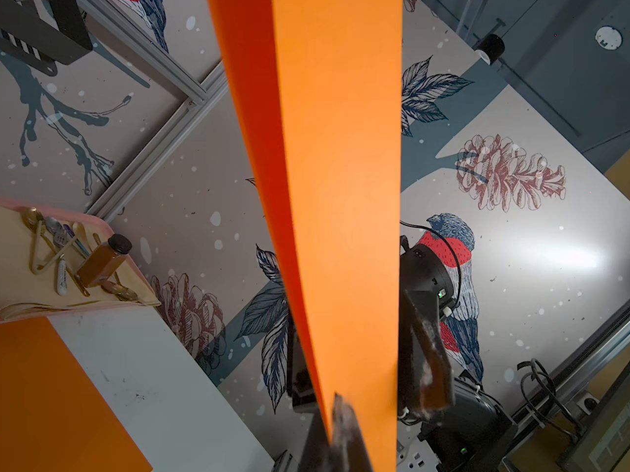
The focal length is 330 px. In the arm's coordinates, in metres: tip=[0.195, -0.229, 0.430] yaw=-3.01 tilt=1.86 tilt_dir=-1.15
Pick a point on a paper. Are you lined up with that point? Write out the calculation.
Paper: at (335, 174)
Spot straight below the gripper: below the image
Offset right in the image: about -0.043 m
Offset up in the image: about -0.015 m (measured in the arm's xy plane; from this camera angle, the point appears above the landing spot)
Image right, in the arm's axes = (cos(yaw), sin(yaw)) = (cos(-3.01), sin(-3.01)) = (-0.991, -0.131)
Image up, in the arm's axes = (-sin(yaw), cos(yaw)) = (0.131, -0.991)
Move = offset right * image right + offset up * image up = -0.043 * (-0.991, -0.131) + (-0.015) * (0.131, -0.991) = (0.041, 0.020) m
Target = tip + move = (0.195, -0.229) + (0.041, 0.020) = (0.236, -0.209) m
Distance to move = sqrt(0.041^2 + 0.020^2) = 0.046 m
Lined up (within 0.02 m)? 0.046 >= 0.02, so no
